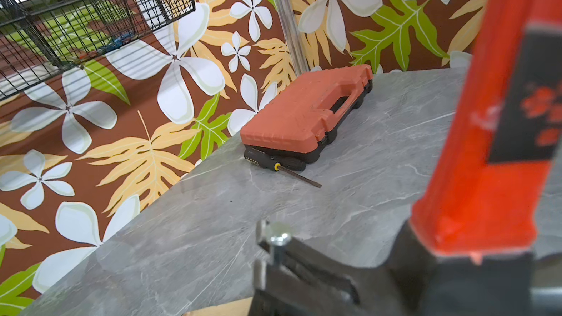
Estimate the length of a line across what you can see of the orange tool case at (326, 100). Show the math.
Real size ≈ 27.8 cm
Edges: (268, 154), (366, 65)
Apparent size = √((366 − 268)² + (154 − 65)²) = 132 px
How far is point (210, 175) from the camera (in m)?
0.540
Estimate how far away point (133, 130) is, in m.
0.518
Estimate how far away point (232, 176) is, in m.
0.499
